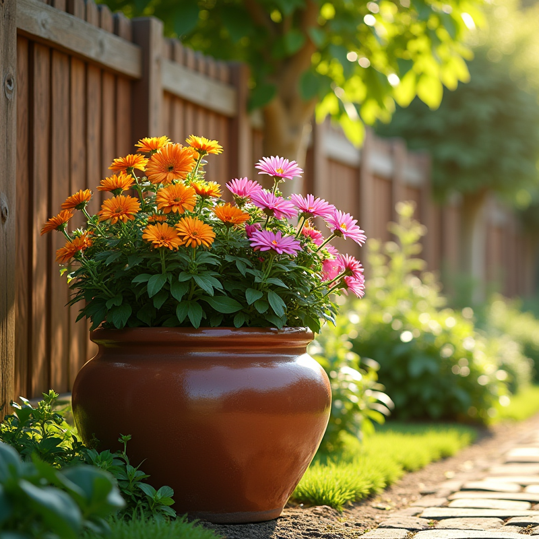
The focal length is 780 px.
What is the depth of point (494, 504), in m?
3.209
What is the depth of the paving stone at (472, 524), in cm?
287.5
